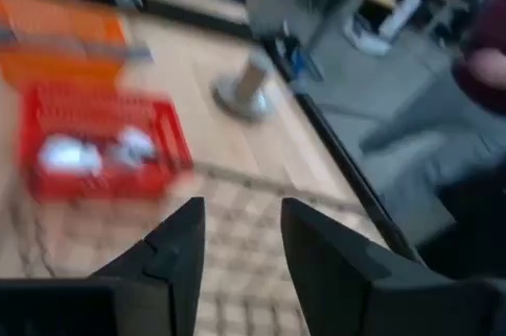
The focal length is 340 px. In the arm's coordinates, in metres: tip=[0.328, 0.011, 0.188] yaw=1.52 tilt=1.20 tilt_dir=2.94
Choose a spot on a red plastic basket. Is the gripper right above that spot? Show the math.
Red plastic basket: at (106, 151)
Spot straight below the gripper: below the picture
Gap right in the picture ≈ -0.054 m
Gap up in the picture ≈ 0.181 m
Picture right, in the arm's axes = (cos(yaw), sin(yaw)) = (cos(1.52), sin(1.52)) = (0.051, 0.999)
Picture up, in the arm's axes = (-sin(yaw), cos(yaw)) = (-0.999, 0.051)
Move = gap right * picture right + gap up * picture up = -0.054 * (0.051, 0.999) + 0.181 * (-0.999, 0.051) = (-0.184, -0.045) m
Target = tip + move = (0.328, 0.011) + (-0.184, -0.045) = (0.144, -0.034) m
Distance to move = sqrt((-0.184)^2 + (-0.045)^2) = 0.189 m
Lined up (within 0.02 m)? 0.189 >= 0.02, so no
